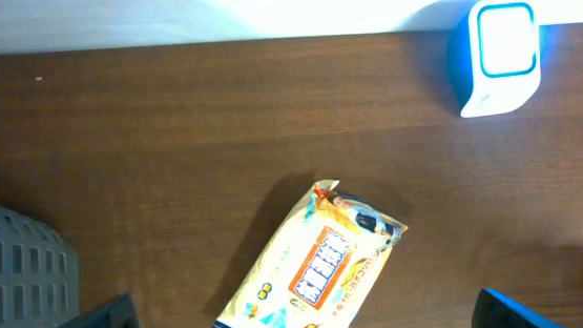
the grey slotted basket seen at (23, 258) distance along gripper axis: 17 cm
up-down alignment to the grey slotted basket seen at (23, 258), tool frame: down by 12 cm
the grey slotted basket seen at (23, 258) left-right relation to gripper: left
